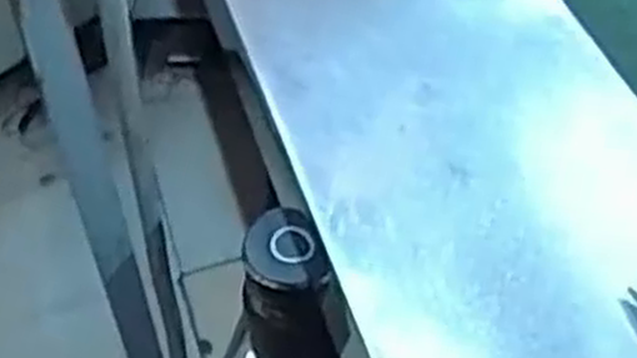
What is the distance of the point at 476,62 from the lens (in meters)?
0.695

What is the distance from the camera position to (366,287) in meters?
0.566

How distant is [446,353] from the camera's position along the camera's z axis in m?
0.537

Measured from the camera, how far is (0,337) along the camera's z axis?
1.618m

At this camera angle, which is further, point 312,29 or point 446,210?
point 312,29

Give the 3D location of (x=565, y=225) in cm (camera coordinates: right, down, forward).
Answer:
(14.7, 2.7, 59.5)

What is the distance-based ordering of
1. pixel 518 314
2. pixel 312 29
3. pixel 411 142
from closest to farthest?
1. pixel 518 314
2. pixel 411 142
3. pixel 312 29

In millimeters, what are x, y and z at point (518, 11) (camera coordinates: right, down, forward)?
(145, -121, 725)

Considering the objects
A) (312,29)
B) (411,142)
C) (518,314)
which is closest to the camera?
(518,314)

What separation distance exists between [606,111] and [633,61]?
0.268 feet

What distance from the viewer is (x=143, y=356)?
2.717 ft

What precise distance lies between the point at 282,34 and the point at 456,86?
13.2 centimetres

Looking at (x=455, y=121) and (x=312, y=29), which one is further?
(x=312, y=29)

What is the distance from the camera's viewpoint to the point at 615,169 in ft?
2.044

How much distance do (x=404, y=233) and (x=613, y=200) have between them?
0.130 metres

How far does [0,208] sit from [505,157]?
120.9 centimetres

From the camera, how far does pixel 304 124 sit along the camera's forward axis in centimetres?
64.9

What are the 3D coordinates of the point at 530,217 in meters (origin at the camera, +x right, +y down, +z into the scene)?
(0.127, 0.023, 0.600)

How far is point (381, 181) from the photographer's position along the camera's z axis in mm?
618

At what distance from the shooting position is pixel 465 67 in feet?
2.273

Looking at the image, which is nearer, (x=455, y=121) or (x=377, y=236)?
(x=377, y=236)

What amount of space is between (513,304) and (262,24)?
0.939ft
